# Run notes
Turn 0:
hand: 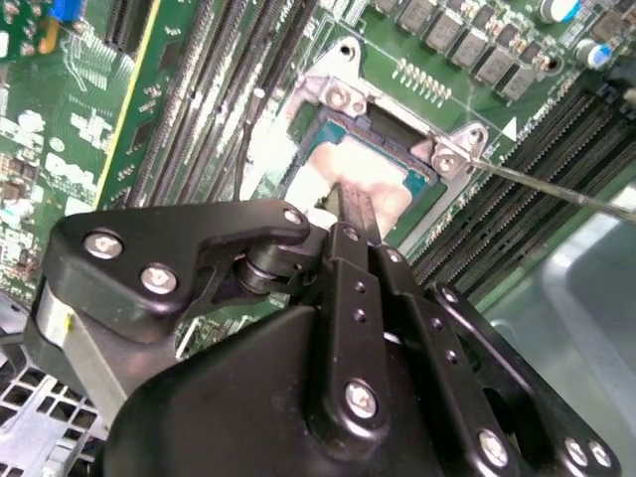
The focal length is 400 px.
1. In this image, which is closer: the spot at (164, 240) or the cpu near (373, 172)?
The spot at (164, 240).
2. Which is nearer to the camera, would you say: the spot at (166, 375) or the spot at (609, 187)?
The spot at (166, 375).
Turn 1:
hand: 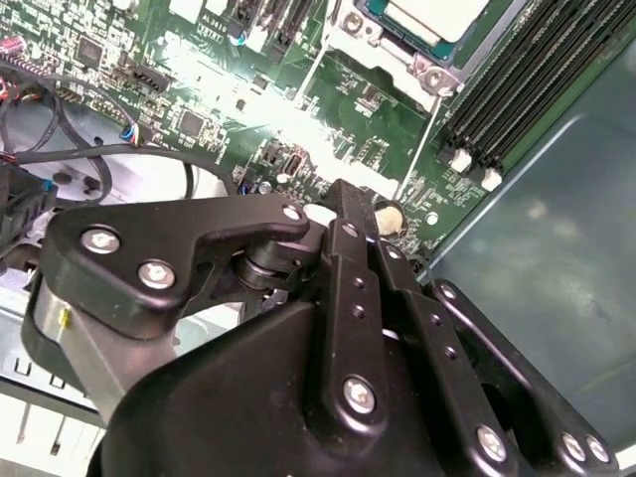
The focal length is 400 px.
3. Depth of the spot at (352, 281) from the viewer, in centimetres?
Roughly 9.7 cm.
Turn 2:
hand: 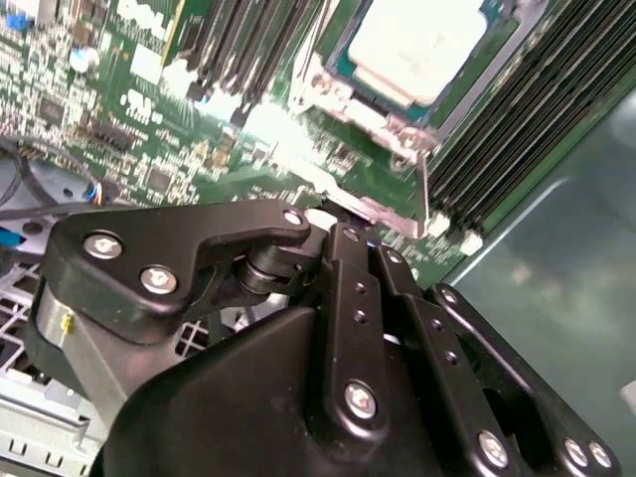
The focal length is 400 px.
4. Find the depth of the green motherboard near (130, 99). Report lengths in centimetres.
Roughly 18.5 cm.
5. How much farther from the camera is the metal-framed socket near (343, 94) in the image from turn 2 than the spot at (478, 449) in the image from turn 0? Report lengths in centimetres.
10.7 cm.
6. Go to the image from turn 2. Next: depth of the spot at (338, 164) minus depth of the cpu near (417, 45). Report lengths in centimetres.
Roughly 3.9 cm.
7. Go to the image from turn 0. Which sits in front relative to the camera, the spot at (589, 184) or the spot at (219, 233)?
The spot at (219, 233).
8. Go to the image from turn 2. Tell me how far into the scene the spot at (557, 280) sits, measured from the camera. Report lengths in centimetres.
Roughly 20.8 cm.
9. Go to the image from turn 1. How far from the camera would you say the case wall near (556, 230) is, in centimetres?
Roughly 22.6 cm.
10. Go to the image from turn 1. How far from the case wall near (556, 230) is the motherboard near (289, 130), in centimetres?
Roughly 16.3 cm.
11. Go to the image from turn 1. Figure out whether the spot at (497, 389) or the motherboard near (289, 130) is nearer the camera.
The spot at (497, 389).
